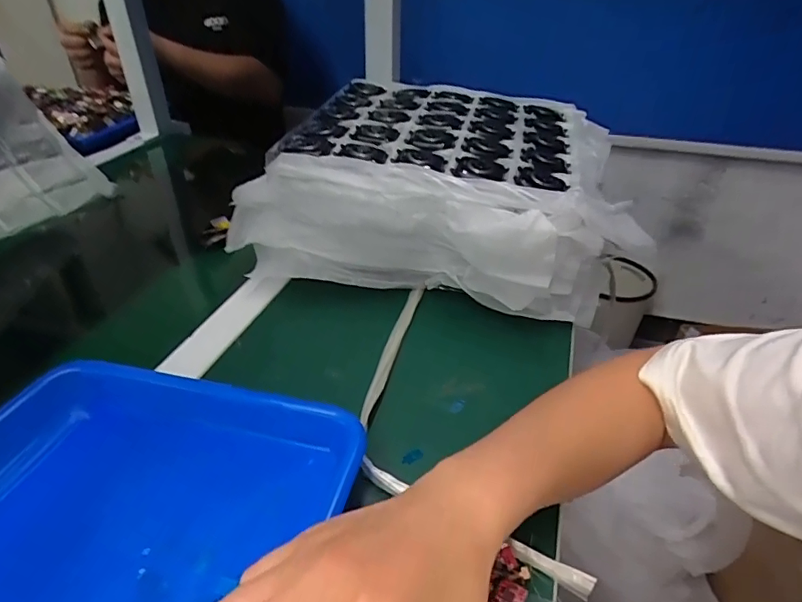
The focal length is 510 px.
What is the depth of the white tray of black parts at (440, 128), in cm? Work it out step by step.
Opposite edges: (276, 143), (572, 173)
Actual size ≈ 29.6 cm
Size in the image = sqrt((572 - 276)^2 + (173 - 143)^2) = 298 px
Depth = focal length * actual size / size in the image = 510 * 29.6 / 298 = 50.7 cm
